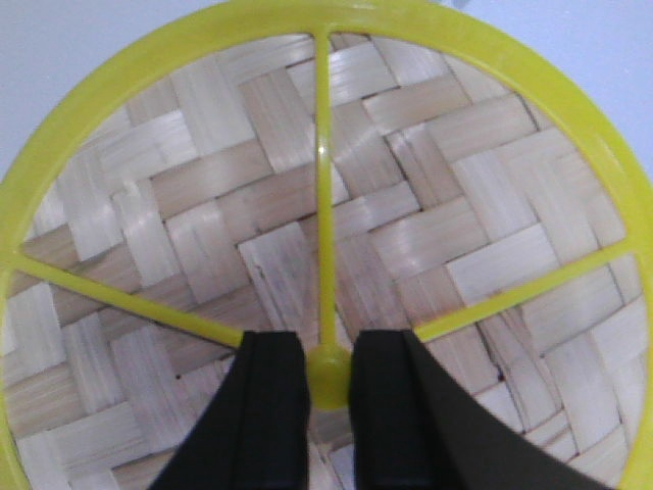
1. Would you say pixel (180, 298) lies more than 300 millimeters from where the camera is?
No.
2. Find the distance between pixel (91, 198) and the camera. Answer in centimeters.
Maybe 15.2 centimeters.
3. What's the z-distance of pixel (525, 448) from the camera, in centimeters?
Looks like 7.4 centimeters.
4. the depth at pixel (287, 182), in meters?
Maybe 0.150 meters.
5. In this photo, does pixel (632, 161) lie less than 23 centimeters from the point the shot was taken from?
Yes.
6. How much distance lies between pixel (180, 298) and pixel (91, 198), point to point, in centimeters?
Around 4.2 centimeters.
